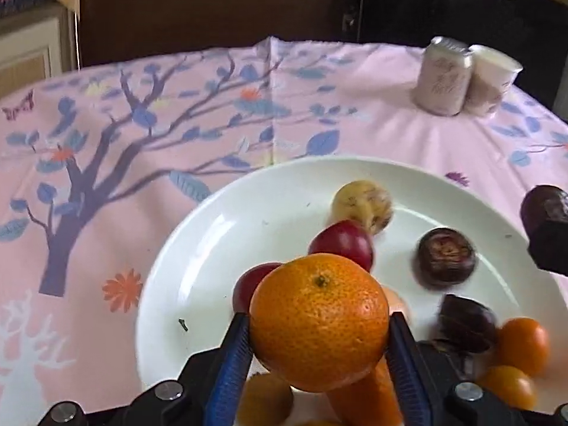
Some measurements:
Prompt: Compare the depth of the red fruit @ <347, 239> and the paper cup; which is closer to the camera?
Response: From the camera's viewpoint, the closer of the red fruit @ <347, 239> and the paper cup is the red fruit.

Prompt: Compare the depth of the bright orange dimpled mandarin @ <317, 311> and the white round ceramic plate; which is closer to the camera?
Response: From the camera's viewpoint, the closer of the bright orange dimpled mandarin @ <317, 311> and the white round ceramic plate is the bright orange dimpled mandarin.

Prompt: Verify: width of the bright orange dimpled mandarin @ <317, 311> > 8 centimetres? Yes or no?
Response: no

